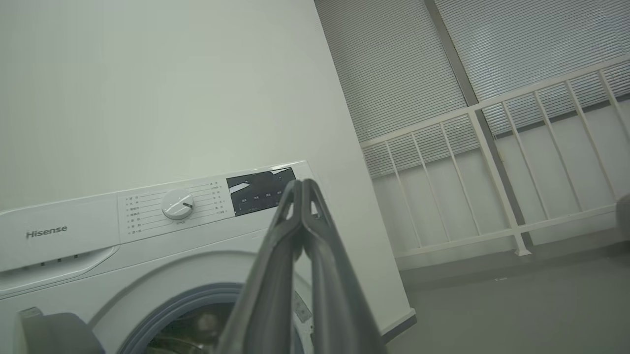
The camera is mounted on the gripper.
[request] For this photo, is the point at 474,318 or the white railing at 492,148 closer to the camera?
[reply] The point at 474,318.
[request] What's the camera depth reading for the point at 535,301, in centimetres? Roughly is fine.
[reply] 110 cm.
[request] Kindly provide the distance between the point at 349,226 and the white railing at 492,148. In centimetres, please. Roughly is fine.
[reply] 125 cm.
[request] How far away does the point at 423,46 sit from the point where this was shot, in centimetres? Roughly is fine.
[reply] 183 cm.
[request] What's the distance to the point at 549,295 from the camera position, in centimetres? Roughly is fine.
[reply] 110 cm.
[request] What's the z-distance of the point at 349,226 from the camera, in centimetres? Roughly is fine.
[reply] 124 cm.
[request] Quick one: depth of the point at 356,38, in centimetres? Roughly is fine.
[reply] 208 cm.
